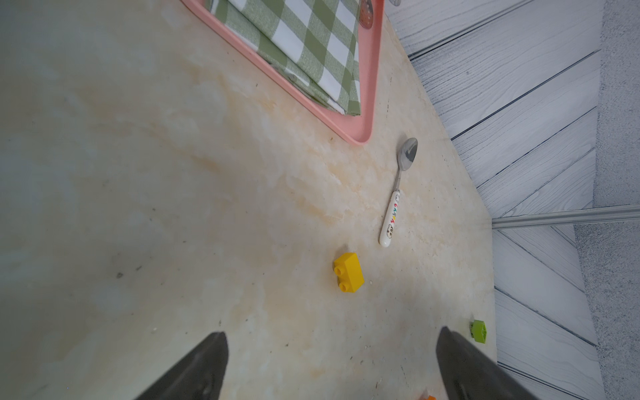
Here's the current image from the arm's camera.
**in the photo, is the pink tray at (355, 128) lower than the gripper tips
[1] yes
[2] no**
[2] no

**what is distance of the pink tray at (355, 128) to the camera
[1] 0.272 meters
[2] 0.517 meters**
[1] 0.272 meters

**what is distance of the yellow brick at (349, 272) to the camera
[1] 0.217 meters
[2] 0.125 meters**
[1] 0.217 meters

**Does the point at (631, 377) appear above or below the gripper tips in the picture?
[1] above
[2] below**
[2] below

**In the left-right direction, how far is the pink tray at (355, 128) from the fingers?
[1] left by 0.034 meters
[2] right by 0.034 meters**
[2] right by 0.034 meters

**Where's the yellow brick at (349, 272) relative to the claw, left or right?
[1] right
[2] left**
[1] right

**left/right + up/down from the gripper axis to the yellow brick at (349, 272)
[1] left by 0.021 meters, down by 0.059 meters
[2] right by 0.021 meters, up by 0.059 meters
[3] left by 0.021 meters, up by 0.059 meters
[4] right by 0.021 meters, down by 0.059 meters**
[4] right by 0.021 meters, down by 0.059 meters

